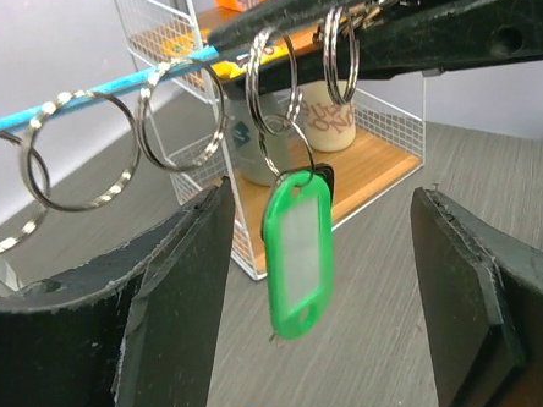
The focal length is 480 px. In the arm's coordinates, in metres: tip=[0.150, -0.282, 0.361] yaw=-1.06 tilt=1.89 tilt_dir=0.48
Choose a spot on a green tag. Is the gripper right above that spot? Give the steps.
Green tag: pixel (297, 243)
Spot straight below the gripper: below the image
Offset right in the image ≈ -0.006 m
Offset up in the image ≈ -0.027 m (measured parallel to the ground, though from here the point appears above the landing spot)
Image right, in the arm's axes = (cos(yaw), sin(yaw)) = (cos(-1.06), sin(-1.06)) = (0.489, -0.872)
Image up, in the arm's axes = (-sin(yaw), cos(yaw)) = (0.872, 0.489)
Move = offset right × image right + offset up × image up = -0.006 × (0.489, -0.872) + (-0.027) × (0.872, 0.489) = (-0.026, -0.008) m
Goal = tip + move = (0.150, -0.282) + (-0.026, -0.008) = (0.124, -0.290) m
Distance to move = √((-0.026)² + (-0.008)²) = 0.027 m
Lined up (within 0.02 m)? 0.027 ≥ 0.02, so no
